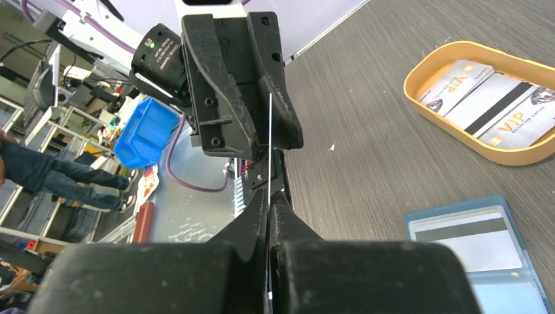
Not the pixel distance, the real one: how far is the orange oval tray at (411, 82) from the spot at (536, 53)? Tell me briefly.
About 14.0 cm apart.
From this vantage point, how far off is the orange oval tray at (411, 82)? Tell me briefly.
40.6 cm, roughly.
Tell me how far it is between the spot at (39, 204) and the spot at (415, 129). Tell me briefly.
Best guess: 421.2 cm.
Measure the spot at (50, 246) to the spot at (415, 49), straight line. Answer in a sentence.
My estimate is 409.9 cm.
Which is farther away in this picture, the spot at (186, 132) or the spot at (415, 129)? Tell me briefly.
The spot at (186, 132), by depth.
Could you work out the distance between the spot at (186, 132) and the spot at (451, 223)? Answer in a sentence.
I'd say 81.7 cm.
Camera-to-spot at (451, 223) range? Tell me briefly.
About 30.9 cm from the camera.
